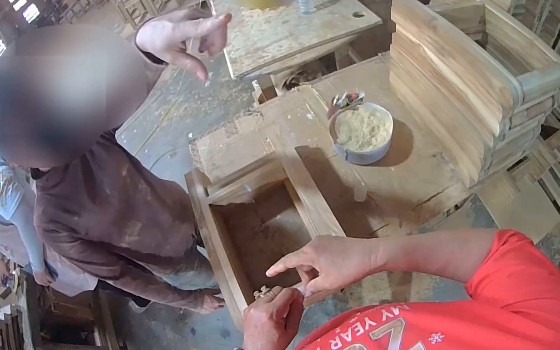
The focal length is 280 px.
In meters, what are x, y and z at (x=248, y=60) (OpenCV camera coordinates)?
(-0.134, -0.450, 1.040)

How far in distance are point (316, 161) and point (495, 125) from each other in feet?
1.68

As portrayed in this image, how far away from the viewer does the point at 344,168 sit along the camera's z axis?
79.4 centimetres

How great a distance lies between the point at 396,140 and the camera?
77.7cm

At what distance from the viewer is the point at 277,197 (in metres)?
0.80

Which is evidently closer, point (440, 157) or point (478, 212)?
point (440, 157)

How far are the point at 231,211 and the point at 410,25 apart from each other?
71.9 cm

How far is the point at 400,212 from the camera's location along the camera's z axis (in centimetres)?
68.7

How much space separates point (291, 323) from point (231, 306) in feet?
0.81

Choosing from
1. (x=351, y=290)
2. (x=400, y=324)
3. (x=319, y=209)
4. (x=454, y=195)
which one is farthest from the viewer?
(x=351, y=290)

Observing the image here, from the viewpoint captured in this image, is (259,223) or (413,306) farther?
(259,223)

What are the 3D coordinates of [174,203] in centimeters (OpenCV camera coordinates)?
(-30.5, 7.8, 76.2)

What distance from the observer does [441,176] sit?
0.70 meters

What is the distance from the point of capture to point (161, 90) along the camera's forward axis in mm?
2399

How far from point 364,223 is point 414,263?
1.280ft

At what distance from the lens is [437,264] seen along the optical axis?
0.31 meters

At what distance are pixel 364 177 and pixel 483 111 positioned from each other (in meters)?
0.37

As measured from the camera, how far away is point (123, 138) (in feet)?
7.26

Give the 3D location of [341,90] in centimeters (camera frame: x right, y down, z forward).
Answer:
(21.3, -30.3, 95.2)

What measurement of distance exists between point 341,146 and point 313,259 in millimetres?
462

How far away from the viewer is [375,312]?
289mm

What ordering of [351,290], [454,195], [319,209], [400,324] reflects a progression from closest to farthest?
[400,324] → [319,209] → [454,195] → [351,290]

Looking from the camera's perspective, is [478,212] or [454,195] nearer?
[454,195]
